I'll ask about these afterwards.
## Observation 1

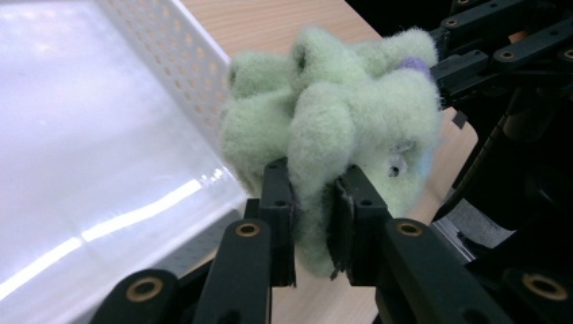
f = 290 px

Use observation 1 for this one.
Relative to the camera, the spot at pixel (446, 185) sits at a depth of 0.373 m.
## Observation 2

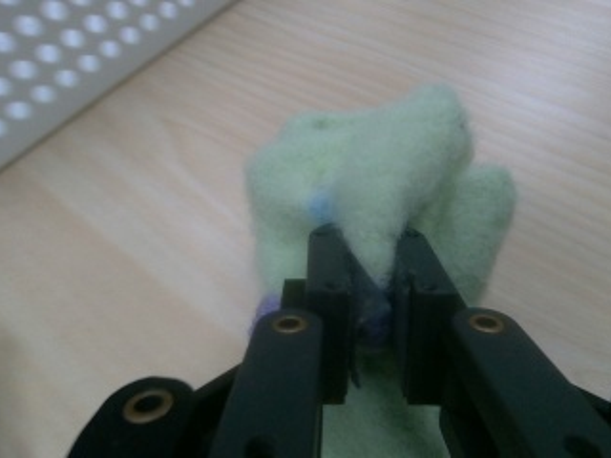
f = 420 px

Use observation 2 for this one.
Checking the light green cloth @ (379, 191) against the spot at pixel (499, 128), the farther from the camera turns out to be the spot at pixel (499, 128).
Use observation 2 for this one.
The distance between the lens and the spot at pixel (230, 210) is 0.199 m.
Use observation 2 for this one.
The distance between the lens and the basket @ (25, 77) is 0.216 m.
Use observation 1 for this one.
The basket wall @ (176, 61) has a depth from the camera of 0.238 m.
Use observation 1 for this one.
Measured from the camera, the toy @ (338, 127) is 0.072 m away.
